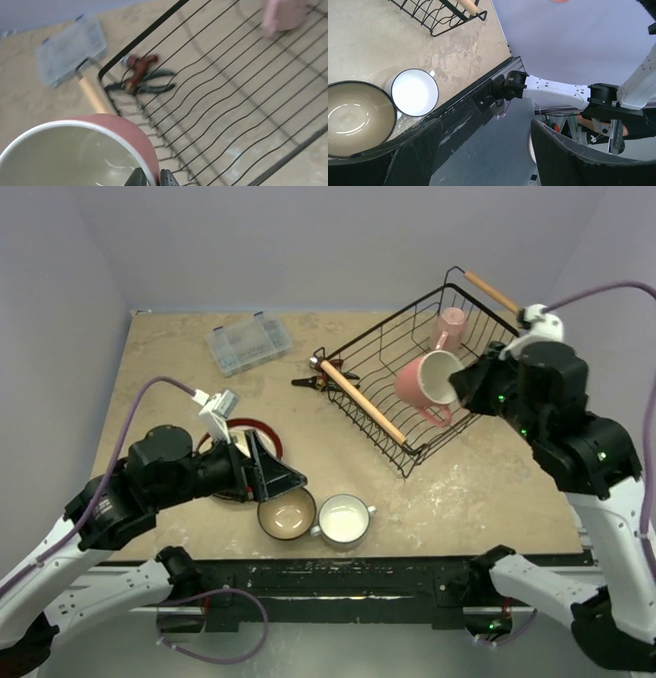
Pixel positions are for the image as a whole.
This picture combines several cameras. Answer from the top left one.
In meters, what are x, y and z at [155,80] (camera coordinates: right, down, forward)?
(-0.019, -0.027, 0.625)

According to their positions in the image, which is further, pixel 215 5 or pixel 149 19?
pixel 149 19

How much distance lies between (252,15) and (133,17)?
0.31 metres

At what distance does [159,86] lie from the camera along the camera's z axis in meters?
0.61

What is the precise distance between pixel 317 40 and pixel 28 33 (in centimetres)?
82.2

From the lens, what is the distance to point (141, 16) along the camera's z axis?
729mm

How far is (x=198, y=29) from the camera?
0.64 m

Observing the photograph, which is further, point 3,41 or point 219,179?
point 3,41

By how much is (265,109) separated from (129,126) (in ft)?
1.34

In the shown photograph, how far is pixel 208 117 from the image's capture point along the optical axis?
0.54 m

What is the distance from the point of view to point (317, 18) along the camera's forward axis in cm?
53.9

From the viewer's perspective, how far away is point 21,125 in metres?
0.73

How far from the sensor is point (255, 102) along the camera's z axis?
0.52 m

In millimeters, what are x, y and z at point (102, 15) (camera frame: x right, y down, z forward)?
(-177, -220, 788)

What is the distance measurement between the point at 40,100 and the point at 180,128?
417mm

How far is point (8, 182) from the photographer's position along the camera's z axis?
0.14 m

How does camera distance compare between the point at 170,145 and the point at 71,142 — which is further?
the point at 170,145
